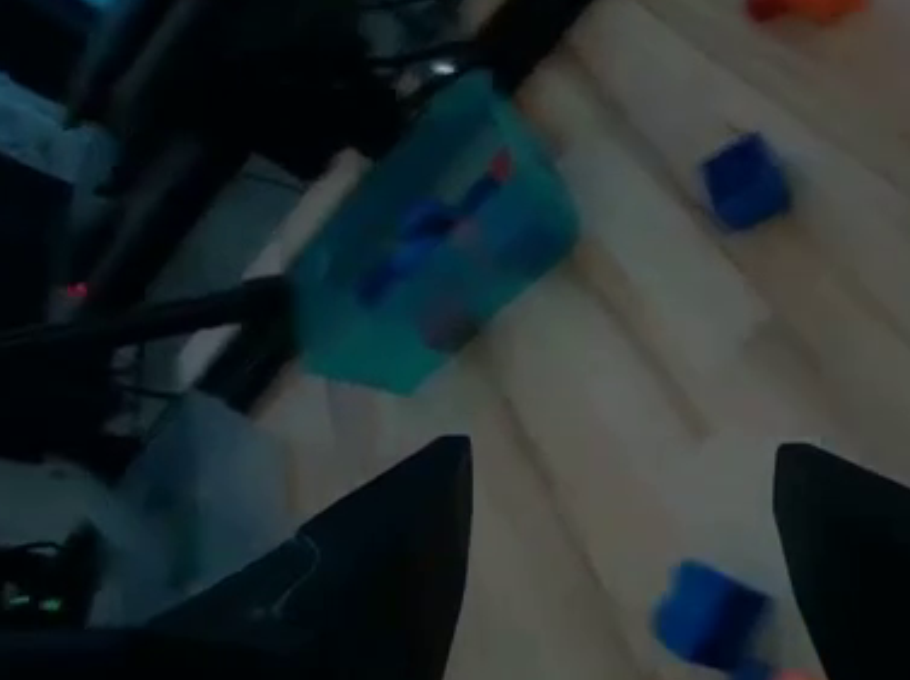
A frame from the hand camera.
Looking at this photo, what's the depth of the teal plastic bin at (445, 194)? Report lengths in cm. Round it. 54 cm
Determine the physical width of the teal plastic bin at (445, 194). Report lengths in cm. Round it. 19 cm
